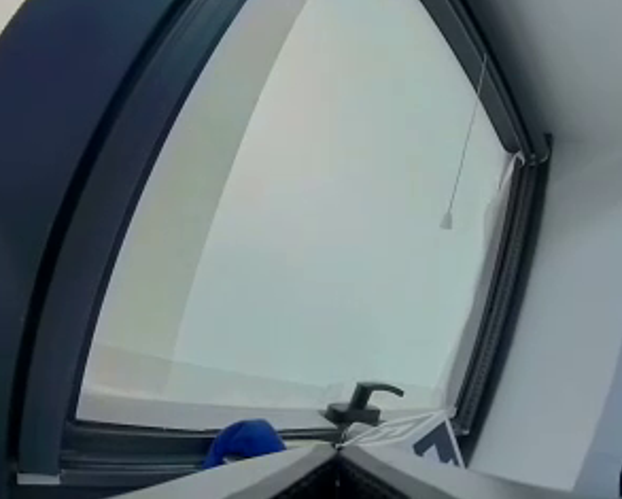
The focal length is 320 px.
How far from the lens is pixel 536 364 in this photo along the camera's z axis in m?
0.632

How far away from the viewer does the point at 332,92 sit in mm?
410

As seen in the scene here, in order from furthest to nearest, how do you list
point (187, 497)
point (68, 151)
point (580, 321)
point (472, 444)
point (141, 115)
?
point (472, 444) > point (580, 321) > point (141, 115) > point (68, 151) > point (187, 497)

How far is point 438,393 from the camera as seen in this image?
2.259 feet

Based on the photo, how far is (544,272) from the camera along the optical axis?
2.284 feet

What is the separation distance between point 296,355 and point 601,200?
846mm

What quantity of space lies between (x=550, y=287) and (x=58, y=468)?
3.068 ft

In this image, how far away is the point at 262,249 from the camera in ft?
1.210

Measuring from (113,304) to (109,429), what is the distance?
0.362 feet

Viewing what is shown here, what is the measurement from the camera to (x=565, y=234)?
0.687m

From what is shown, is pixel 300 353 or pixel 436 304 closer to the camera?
pixel 300 353

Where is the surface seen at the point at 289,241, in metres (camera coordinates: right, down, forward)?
(-0.026, -0.011, 0.391)

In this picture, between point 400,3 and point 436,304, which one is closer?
point 400,3

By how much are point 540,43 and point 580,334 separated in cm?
67.1

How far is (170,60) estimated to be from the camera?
20.9 cm

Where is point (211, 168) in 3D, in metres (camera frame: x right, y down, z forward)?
(-0.101, -0.083, 0.321)

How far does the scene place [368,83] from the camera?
0.449 meters

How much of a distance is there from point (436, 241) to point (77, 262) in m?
0.575

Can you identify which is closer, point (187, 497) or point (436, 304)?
point (187, 497)

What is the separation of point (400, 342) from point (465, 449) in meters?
0.399

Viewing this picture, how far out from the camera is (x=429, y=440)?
0.170 m

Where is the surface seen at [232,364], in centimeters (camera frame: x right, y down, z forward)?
(-9.3, 13.2, 35.4)

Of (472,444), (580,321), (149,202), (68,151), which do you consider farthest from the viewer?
(472,444)
